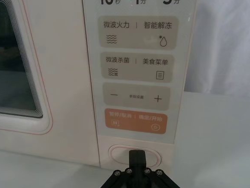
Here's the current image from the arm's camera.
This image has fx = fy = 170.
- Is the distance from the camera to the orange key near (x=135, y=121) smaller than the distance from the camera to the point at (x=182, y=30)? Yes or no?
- no
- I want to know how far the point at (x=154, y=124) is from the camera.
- 15.7 cm, roughly.
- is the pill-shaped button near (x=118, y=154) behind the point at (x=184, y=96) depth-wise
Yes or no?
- no
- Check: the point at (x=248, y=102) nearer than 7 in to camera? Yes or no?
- no
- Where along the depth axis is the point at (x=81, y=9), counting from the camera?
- I'd say 12.5 cm.
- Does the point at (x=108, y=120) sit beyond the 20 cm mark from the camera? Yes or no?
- no
